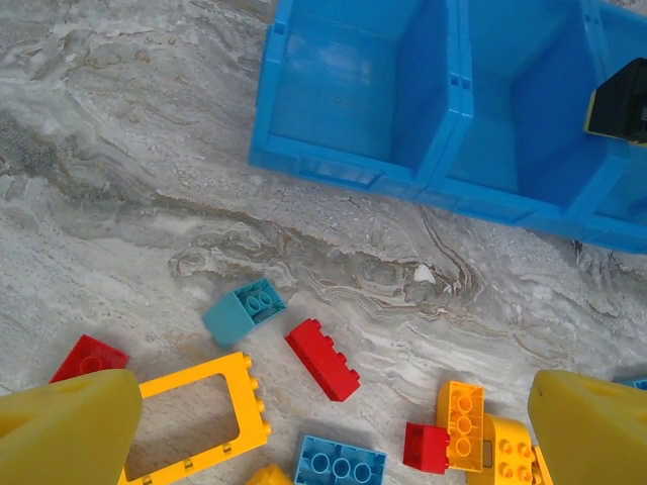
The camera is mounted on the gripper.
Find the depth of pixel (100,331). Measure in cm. 29.0 centimetres, roughly.
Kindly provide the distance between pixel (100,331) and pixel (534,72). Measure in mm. I get 490 millimetres.
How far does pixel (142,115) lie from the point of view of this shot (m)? 0.357 metres from the camera.
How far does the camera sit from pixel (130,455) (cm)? Roughly 26.9 centimetres.
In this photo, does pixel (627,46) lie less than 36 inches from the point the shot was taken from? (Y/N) Y
